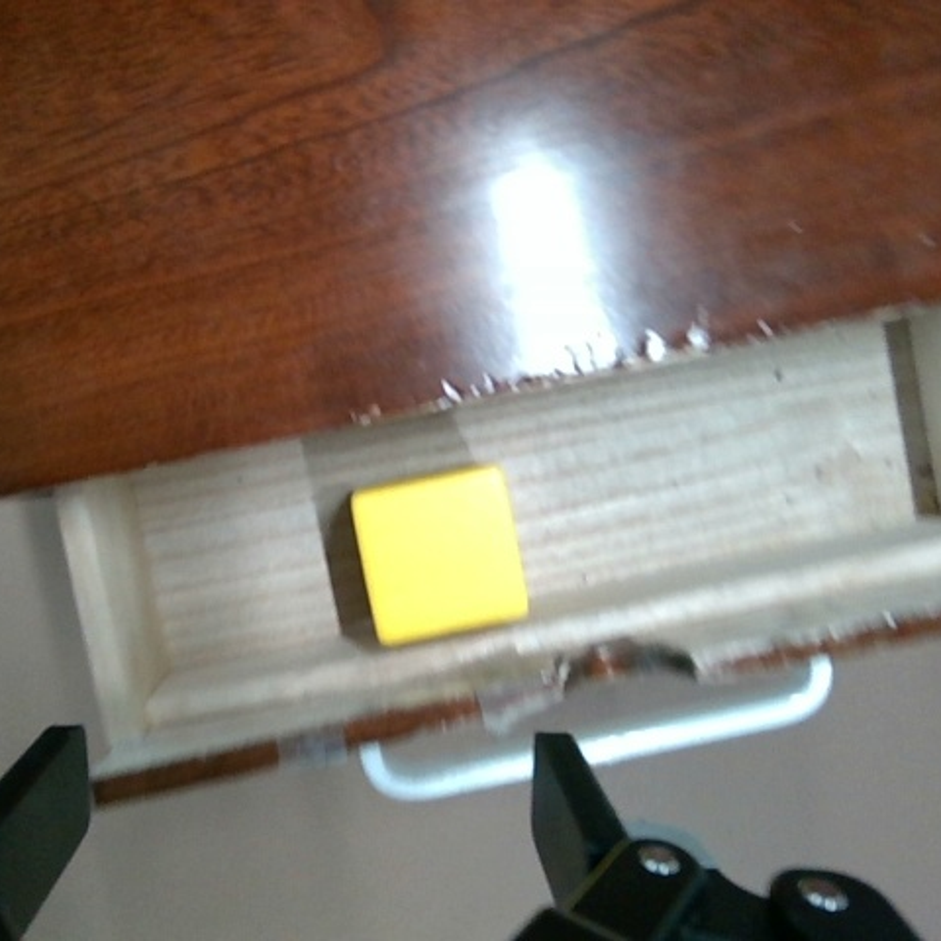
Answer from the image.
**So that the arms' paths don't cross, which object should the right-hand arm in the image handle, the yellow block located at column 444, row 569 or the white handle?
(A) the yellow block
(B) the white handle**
(B) the white handle

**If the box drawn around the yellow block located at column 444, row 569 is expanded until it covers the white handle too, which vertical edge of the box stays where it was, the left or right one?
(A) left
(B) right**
(A) left

